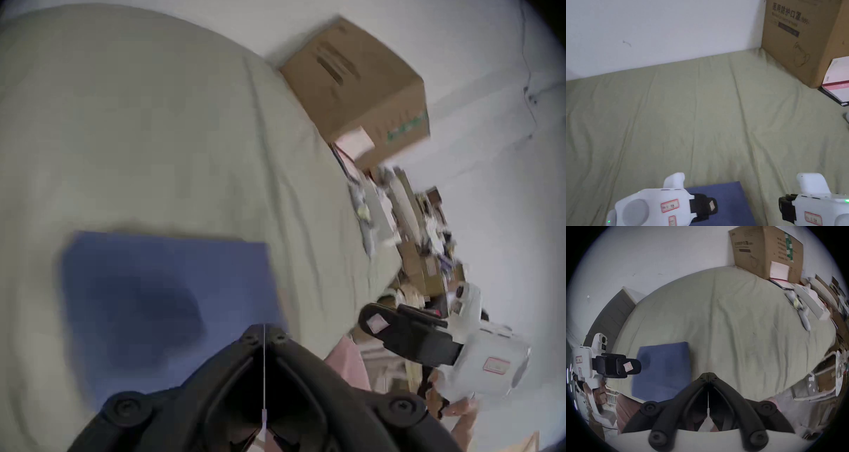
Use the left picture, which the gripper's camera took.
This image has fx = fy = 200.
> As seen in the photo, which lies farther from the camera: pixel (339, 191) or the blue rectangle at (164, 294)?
It's pixel (339, 191).
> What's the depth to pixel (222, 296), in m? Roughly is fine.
0.19 m, roughly.
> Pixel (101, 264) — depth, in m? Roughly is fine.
About 0.12 m.
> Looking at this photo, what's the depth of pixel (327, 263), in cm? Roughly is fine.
Pixel (327, 263) sits about 39 cm away.
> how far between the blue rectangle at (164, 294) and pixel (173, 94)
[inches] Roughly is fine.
That's roughly 13 in.
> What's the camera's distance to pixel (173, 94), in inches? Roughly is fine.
About 11 in.
